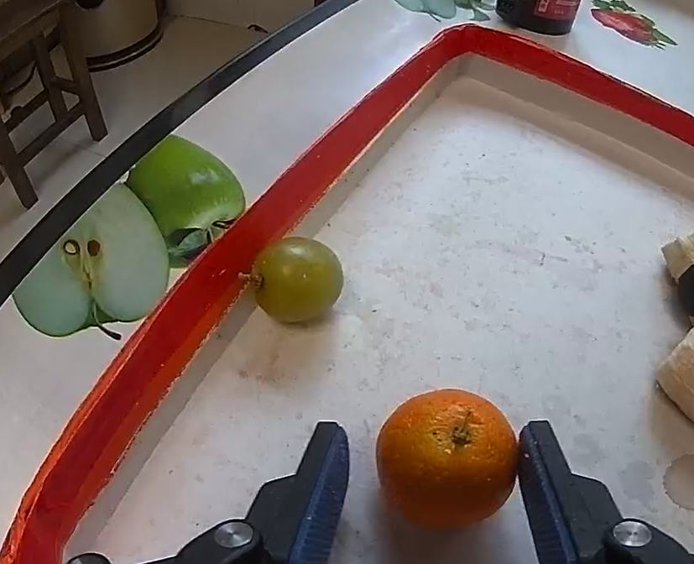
Question: Give a pixel on a green fruit, and its distance along the optical axis in centimeters. Don't guess: give unknown if it isn't shown.
Answer: column 299, row 281, 15.0 cm

Question: Find an orange and give the pixel. Don't guess: give unknown if it isn't shown.
Answer: column 447, row 457

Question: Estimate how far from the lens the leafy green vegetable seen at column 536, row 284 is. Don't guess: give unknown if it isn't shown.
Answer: unknown

Question: is there a red-rimmed tray here
Reply YES or NO.
Answer: YES.

Question: Compare the depth of the spot at column 440, row 378 and the spot at column 206, row 7; which is closer to the camera?
Answer: Between the spot at column 440, row 378 and the spot at column 206, row 7, the lens is nearest to the spot at column 440, row 378.

Question: Are the camera and the spot at column 375, row 183 less than 26 cm apart? Reply YES or NO.
Answer: YES.

